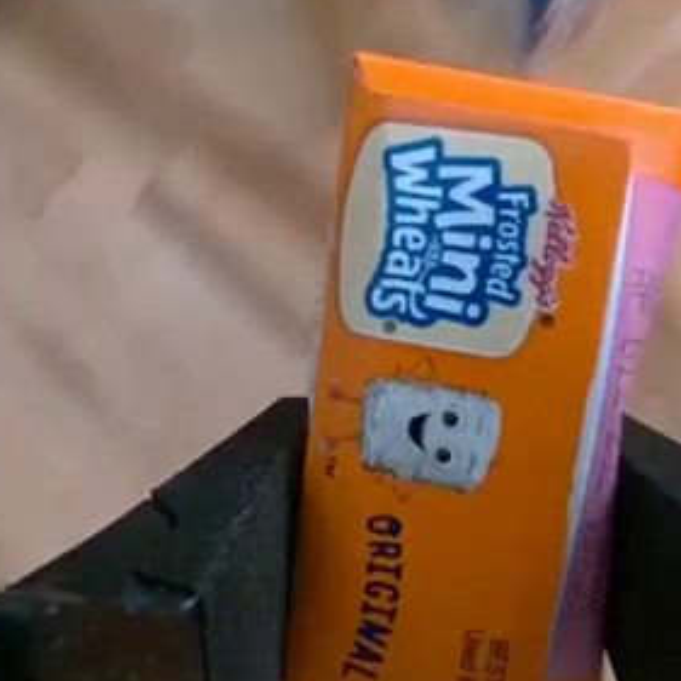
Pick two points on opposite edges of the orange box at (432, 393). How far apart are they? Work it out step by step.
Actual span ≈ 3.2 cm
Edge pixels: (318, 373), (616, 425)
Span in the image = sqrt((616 - 318)^2 + (425 - 373)^2) = 303 px
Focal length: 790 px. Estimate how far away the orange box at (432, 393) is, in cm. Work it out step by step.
Depth = focal length * actual span / span in the image = 790 * 3.2 / 303 = 8.3 cm
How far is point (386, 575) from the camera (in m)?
0.086
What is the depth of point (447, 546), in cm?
8.5
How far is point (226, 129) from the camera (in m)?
0.488
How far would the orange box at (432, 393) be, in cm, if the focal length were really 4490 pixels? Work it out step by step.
Depth = focal length * actual span / span in the image = 4490 * 3.2 / 303 = 47.4 cm
